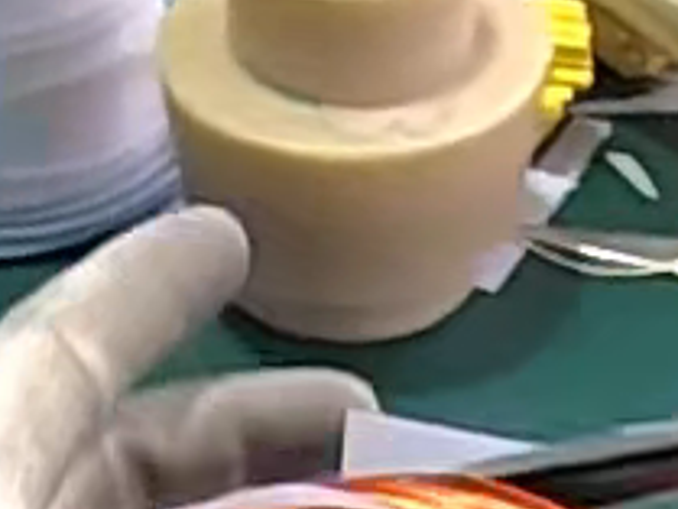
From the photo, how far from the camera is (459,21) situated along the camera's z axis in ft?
1.781

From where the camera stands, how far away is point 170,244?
312 millimetres

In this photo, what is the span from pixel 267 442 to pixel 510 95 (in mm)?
236

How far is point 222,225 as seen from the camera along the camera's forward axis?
0.324 meters

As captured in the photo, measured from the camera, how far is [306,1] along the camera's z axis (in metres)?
0.513

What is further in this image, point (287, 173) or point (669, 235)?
point (669, 235)

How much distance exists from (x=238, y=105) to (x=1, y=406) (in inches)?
10.84

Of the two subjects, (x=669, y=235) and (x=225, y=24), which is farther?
(x=669, y=235)

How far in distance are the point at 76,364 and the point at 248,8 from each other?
0.847ft

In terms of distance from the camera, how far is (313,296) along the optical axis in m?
0.544

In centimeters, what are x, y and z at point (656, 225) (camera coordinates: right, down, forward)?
(10.6, -1.0, 62.4)

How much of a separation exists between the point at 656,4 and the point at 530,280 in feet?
0.340

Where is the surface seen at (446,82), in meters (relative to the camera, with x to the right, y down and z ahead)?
(0.031, -0.049, 0.538)

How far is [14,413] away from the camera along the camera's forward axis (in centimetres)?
27.5

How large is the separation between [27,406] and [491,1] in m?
0.305

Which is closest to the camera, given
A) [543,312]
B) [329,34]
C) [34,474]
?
[34,474]

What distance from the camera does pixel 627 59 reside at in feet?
2.231

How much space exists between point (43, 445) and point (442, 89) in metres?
0.279

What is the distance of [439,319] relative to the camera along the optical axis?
1.936 ft

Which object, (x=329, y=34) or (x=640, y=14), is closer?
(x=329, y=34)

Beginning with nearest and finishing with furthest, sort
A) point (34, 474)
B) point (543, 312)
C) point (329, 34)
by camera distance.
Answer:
point (34, 474) → point (329, 34) → point (543, 312)

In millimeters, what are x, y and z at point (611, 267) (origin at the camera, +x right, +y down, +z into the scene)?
(88, 4, 606)

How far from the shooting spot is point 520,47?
1.789ft
